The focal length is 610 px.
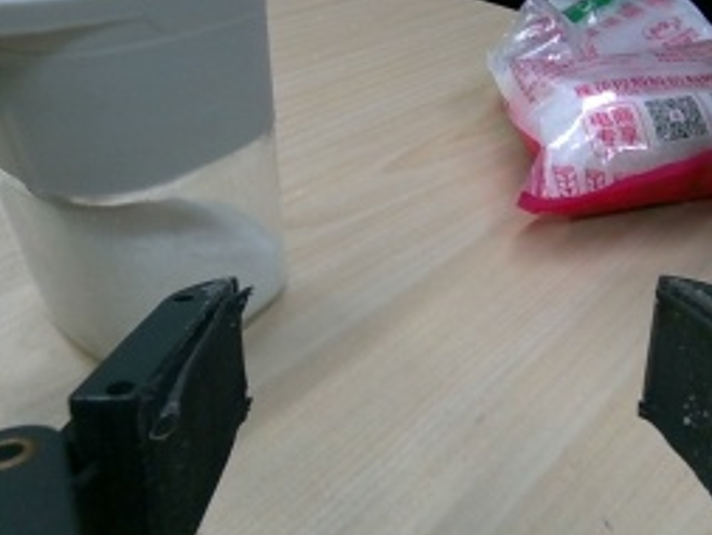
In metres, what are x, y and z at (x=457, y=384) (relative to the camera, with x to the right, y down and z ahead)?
(0.033, 0.038, 0.195)

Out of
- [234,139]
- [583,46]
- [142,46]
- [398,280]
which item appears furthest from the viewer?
[583,46]

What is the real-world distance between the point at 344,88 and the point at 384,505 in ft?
0.897

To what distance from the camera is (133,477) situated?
0.222 feet

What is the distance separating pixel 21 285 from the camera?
22.8cm

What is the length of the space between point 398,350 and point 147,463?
0.143 m

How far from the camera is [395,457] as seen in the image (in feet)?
0.570

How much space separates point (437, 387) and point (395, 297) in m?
0.044

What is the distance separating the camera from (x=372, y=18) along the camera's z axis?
484mm

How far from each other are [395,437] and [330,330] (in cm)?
4.8

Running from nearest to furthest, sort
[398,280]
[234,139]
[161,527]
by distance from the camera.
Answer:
[161,527]
[234,139]
[398,280]

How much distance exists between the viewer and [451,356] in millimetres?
205

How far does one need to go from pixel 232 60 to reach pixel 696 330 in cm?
12.4

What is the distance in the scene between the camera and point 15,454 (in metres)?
0.066

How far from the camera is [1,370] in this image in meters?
0.198

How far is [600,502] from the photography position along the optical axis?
163mm

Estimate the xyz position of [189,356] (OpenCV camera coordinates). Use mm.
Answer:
(-21, 11, 78)

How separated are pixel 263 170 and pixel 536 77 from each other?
0.164m

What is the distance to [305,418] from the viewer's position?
185mm

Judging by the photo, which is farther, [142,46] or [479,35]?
[479,35]

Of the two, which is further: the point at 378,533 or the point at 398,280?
the point at 398,280

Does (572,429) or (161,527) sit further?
(572,429)

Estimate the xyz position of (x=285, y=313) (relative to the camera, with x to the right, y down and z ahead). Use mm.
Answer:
(-24, 16, 219)
